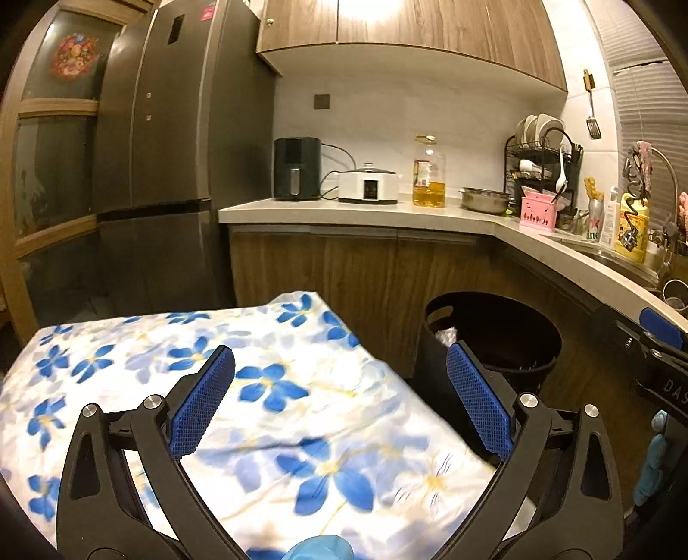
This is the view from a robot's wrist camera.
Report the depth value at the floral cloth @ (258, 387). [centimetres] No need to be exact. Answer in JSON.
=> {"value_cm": 30}
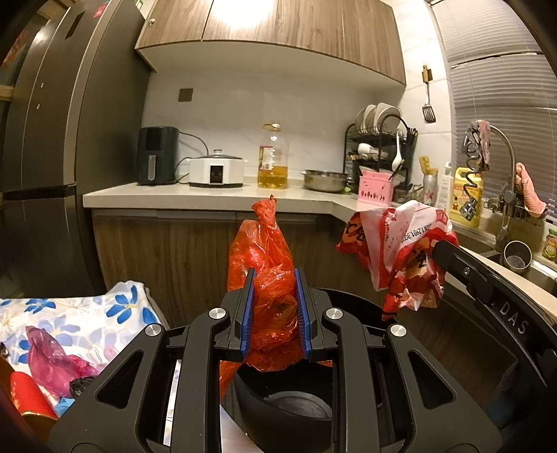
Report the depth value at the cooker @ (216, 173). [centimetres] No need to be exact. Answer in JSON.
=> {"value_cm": 89}
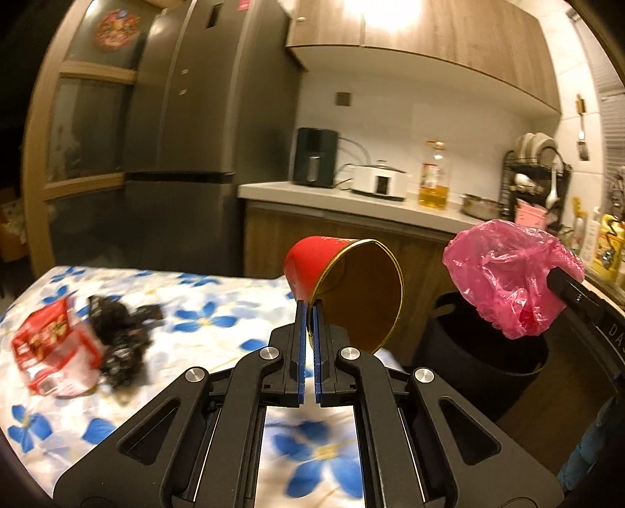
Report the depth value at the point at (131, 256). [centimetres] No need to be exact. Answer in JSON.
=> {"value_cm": 107}
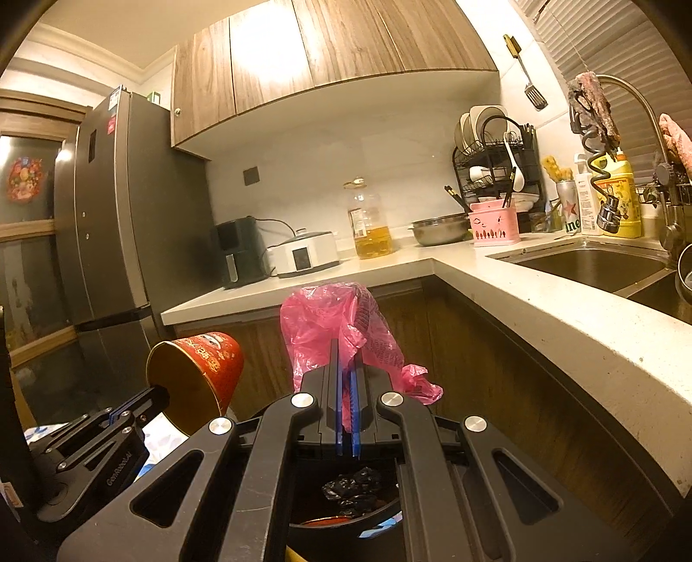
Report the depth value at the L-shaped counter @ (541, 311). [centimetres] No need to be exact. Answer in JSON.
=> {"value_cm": 21}
